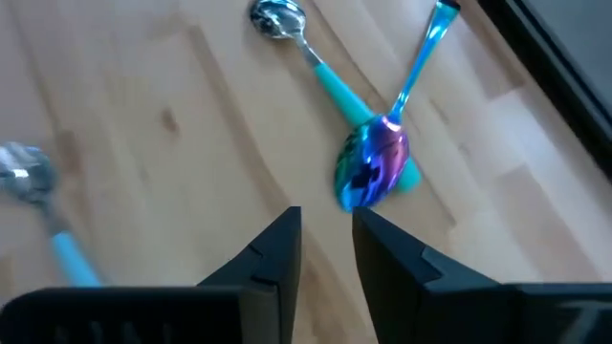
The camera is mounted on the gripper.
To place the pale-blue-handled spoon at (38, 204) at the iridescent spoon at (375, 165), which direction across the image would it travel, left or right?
right

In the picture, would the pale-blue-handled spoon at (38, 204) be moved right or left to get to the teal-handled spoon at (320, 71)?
right

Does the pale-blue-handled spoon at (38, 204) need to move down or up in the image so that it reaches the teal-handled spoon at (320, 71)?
up

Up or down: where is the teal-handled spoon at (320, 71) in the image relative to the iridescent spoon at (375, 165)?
up

